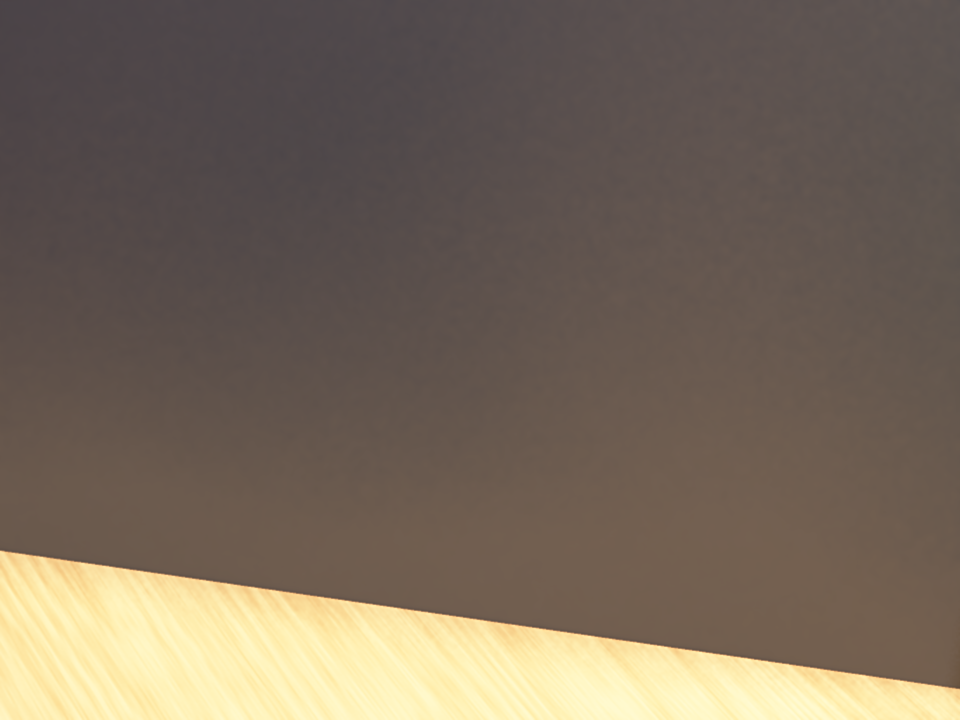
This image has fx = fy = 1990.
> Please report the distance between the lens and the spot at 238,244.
About 45 cm.
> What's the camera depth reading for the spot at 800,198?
About 42 cm.
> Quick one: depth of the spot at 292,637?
About 50 cm.
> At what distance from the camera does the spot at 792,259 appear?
About 42 cm.
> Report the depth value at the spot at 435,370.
About 46 cm.
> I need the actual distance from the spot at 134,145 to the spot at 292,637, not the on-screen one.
About 14 cm.
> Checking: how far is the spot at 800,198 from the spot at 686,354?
About 5 cm.
